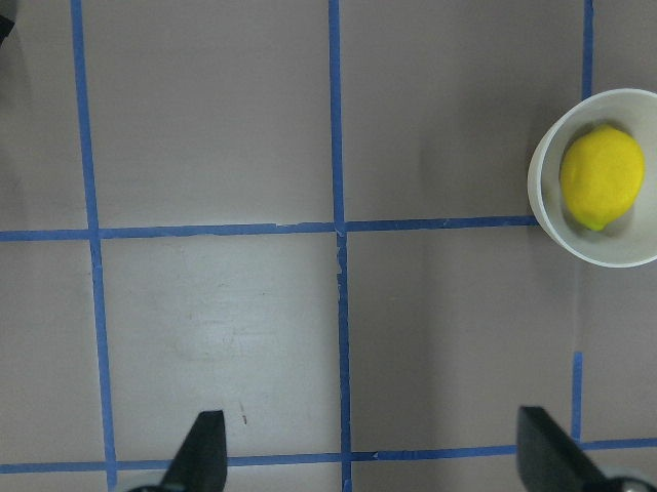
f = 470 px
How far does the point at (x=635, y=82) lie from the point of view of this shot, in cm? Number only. 46.1
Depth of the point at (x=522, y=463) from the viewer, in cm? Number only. 14.2
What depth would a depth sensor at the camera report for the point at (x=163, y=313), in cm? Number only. 47.0
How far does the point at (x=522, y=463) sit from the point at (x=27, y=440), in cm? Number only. 51.6
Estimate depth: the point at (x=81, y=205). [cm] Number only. 45.7
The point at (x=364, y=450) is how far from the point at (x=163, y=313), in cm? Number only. 24.9
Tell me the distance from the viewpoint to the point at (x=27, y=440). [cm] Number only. 48.0
